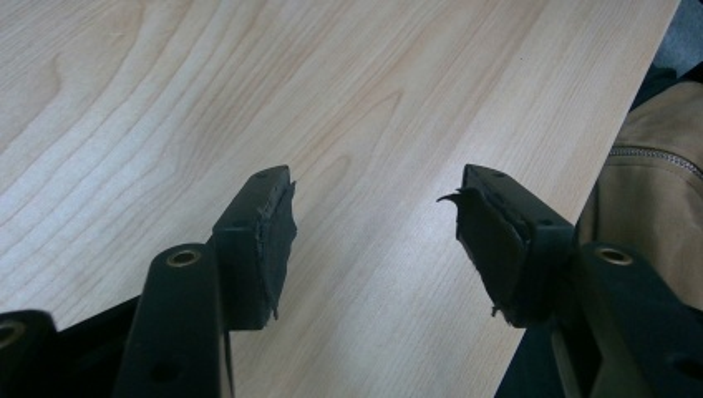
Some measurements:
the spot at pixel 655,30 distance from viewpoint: 25.4cm
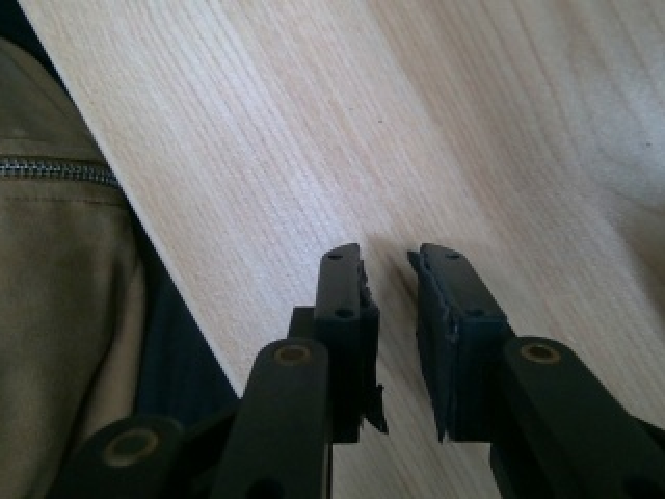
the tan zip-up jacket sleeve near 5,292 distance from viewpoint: 16.2cm
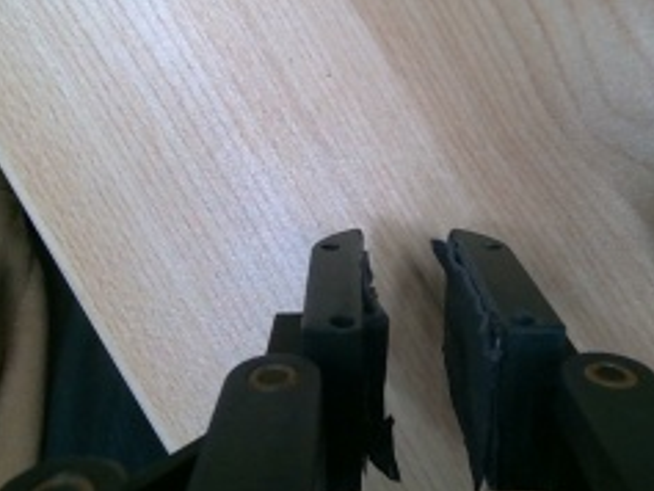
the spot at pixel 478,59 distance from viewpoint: 10.9cm
